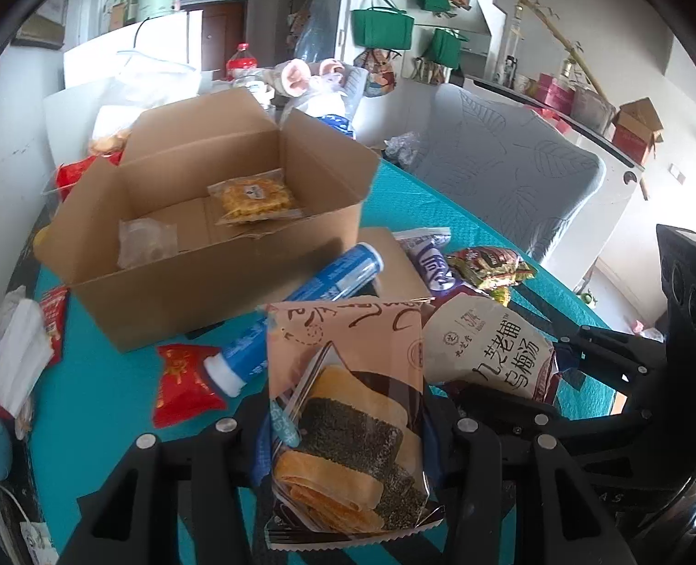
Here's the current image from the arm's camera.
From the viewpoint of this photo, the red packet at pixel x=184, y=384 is 14.8 cm away.
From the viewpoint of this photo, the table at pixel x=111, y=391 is 15.6 cm away.
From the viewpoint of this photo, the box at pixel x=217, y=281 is 18.6 cm away.
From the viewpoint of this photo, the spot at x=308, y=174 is 29.7 cm away.
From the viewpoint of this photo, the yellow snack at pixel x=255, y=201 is 30.1 cm away.
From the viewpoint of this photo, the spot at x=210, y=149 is 31.4 cm away.
